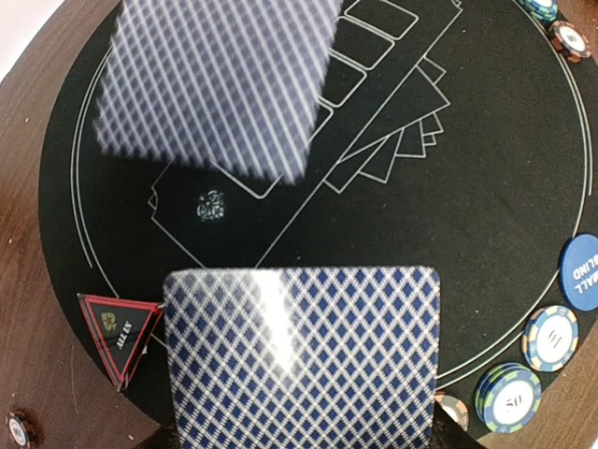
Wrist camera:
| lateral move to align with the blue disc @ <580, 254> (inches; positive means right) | 7 |
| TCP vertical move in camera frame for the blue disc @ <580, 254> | up |
